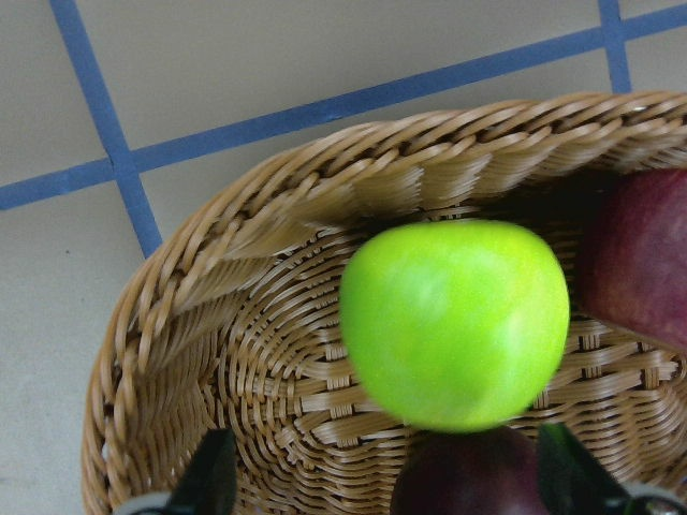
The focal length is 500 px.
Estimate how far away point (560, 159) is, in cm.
19.3
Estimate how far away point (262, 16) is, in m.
0.211
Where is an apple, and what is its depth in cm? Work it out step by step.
Location: (454, 310)
Edges: (340, 326), (567, 326)
Apparent span = 567 − 340 = 227 px
Actual span ≈ 8.5 cm
Distance from the camera = focal length × actual span ÷ apparent span = 500 × 8.5 ÷ 227 = 18.7 cm
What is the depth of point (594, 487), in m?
0.111
